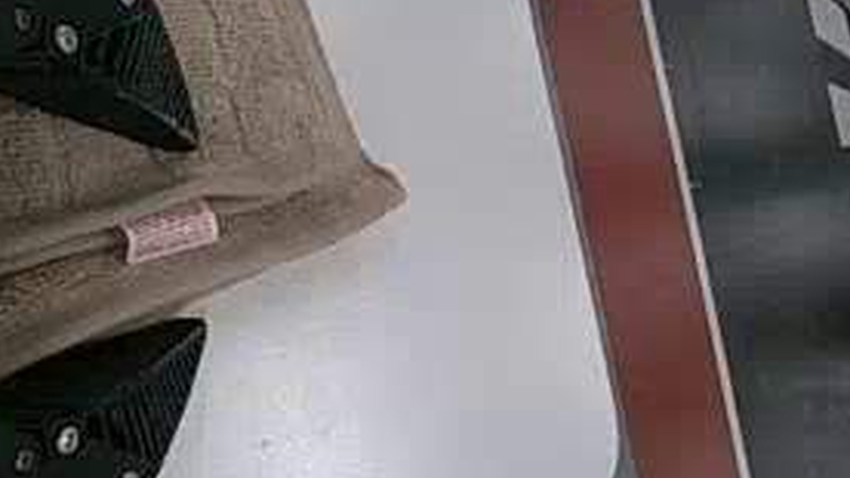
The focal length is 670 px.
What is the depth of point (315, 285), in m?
0.239
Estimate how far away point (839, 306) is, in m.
4.491
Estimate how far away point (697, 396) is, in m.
2.578
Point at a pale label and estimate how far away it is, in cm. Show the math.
Location: (174, 232)
Edges: (128, 243), (217, 218)
Apparent size = sqrt((217 - 128)^2 + (243 - 218)^2) = 92 px
Actual size: about 2.7 cm
Distance from the camera = focal length * actual size / apparent size = 670 * 2.7 / 92 = 19.7 cm
